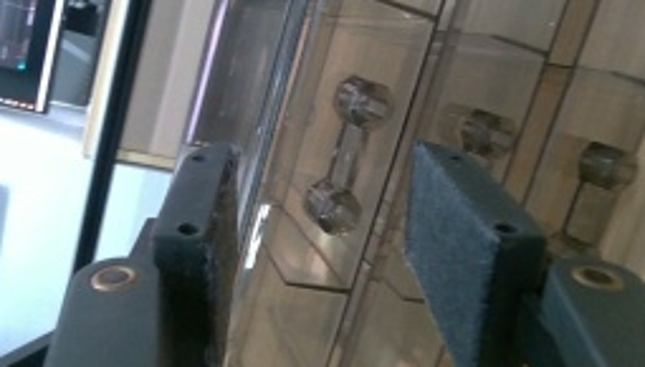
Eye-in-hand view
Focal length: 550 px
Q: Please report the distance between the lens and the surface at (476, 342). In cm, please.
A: roughly 8.0 centimetres
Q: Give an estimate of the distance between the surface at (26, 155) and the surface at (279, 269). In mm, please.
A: roughly 1343 millimetres
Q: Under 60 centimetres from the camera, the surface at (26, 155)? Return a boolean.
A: false
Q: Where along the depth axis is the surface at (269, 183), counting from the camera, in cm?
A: roughly 12.8 centimetres
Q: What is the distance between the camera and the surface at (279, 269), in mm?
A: roughly 136 millimetres
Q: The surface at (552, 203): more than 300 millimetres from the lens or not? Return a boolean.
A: false
